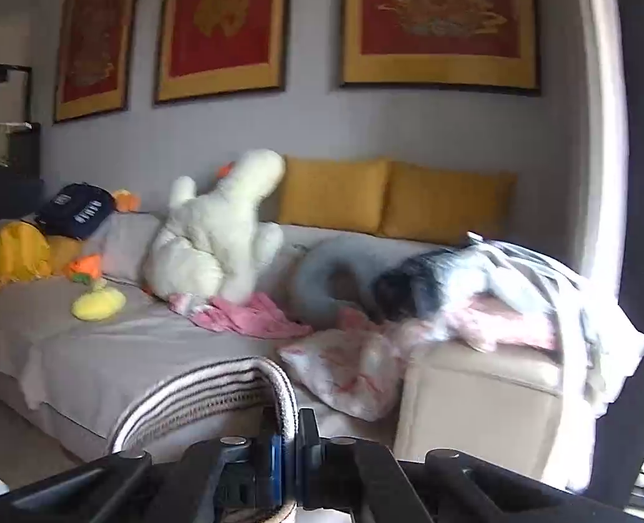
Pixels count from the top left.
Quick one: depth of the spot at pixel (102, 89)? No need to be exact.
2.2 m
Checking: how far is the spot at pixel (496, 150) from my camera right now? No need to be exact.
1.4 m
What's the camera depth reading for the spot at pixel (481, 163)? No need to be exact.
1.4 m
